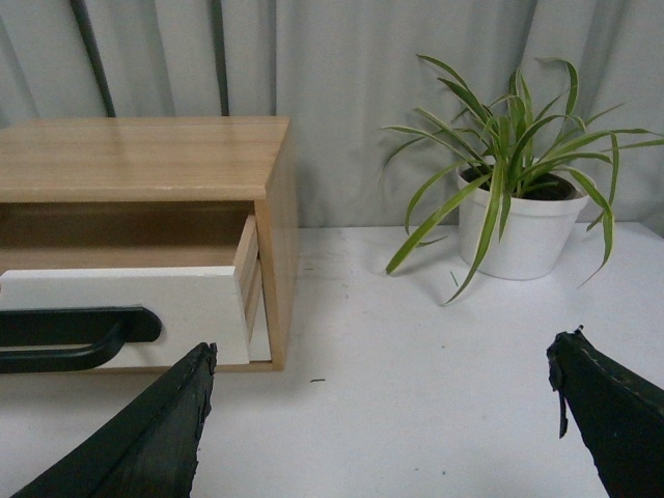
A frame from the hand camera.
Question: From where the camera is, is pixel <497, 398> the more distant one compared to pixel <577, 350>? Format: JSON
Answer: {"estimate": true}

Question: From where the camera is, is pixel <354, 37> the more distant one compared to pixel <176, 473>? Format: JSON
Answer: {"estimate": true}

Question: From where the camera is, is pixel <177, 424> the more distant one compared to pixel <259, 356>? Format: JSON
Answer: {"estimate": false}

